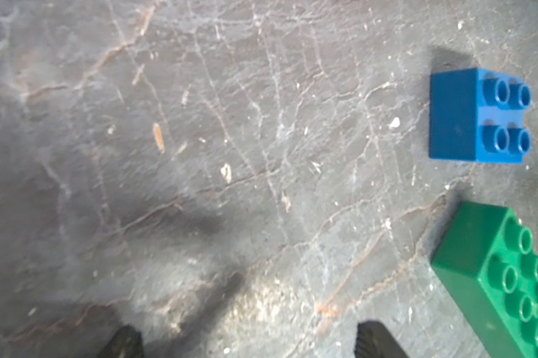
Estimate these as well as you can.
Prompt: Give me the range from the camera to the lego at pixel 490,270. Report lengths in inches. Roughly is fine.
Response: 6 in

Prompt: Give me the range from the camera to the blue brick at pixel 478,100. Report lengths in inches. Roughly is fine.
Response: 6 in

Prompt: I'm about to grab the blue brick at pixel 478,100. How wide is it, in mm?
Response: 36 mm

